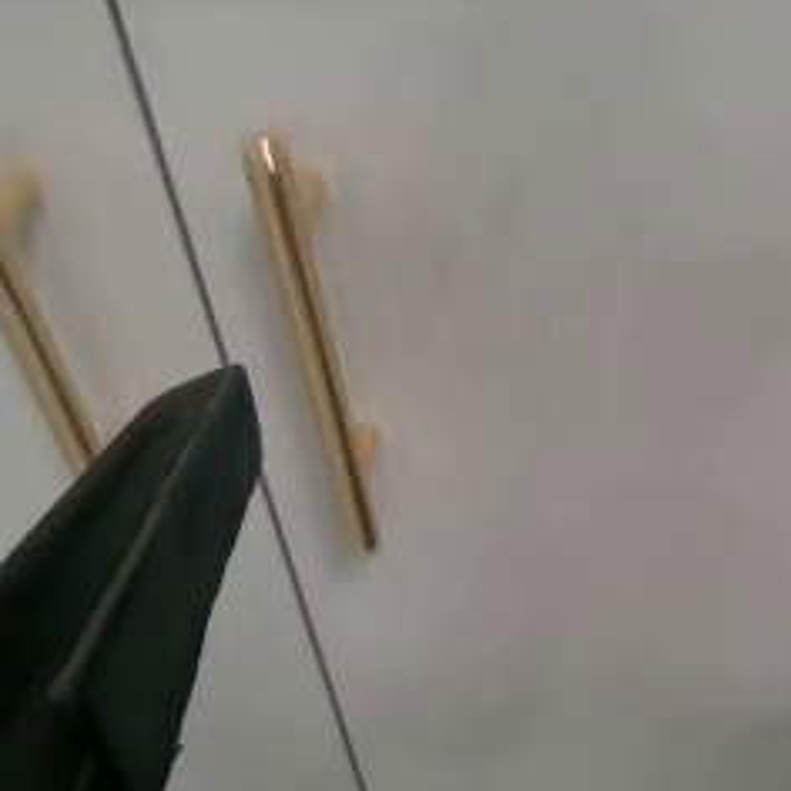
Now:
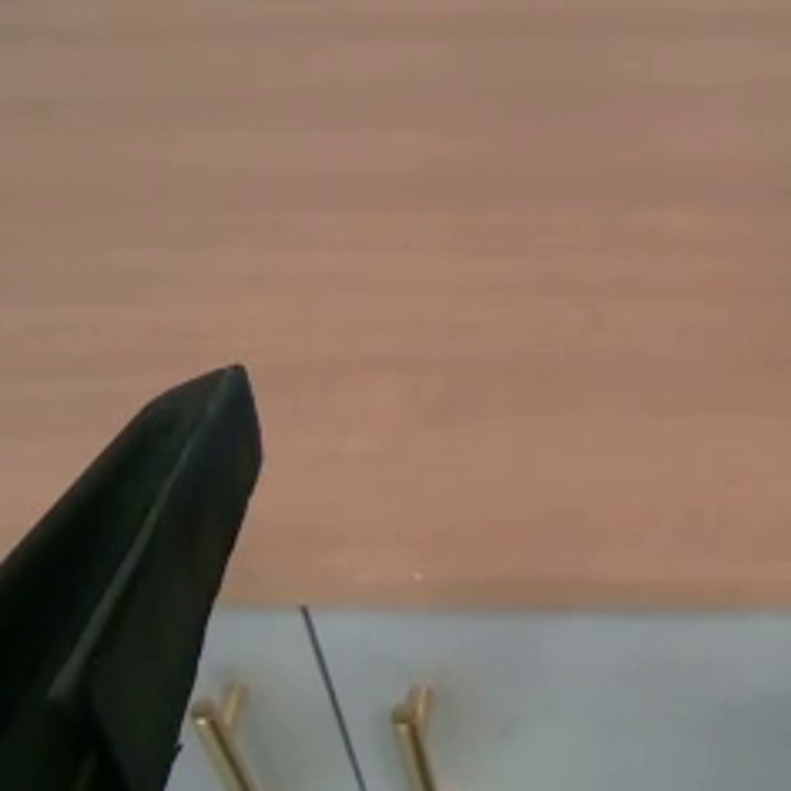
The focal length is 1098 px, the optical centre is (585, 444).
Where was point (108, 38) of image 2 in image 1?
out of view
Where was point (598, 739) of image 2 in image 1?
[583, 210]
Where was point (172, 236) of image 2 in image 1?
out of view
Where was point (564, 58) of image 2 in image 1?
out of view
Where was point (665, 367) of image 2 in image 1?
out of view
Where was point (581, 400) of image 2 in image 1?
out of view
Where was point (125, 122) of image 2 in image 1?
out of view
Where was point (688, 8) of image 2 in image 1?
out of view
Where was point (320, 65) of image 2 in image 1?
out of view
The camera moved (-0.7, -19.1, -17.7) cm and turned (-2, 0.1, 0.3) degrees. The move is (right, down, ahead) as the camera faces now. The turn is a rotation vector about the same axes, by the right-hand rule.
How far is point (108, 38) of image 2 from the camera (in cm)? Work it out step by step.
In image 1: out of view, so can't triangulate
Depth by eye ≈ 72.5 cm
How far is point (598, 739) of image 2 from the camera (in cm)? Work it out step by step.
In image 1: (583, 210)
Lens distortion: small
Corrected for the turn = (583, 210) rotated by (2, -0.1, -0.3) degrees = (580, 170)
Shift in y = 170 - 739 = -569 px
Pixels from centre = 170 - 444 = -274 px
Depth = (focal length × move down - pixels from centre × move ahead) / shift = (1098 × (-19.1) - (-274) × (-17.7)) / (-569) = (-20971.8 - 4849.8) / (-569) = -25821.6 / (-569) = 45.4 cm
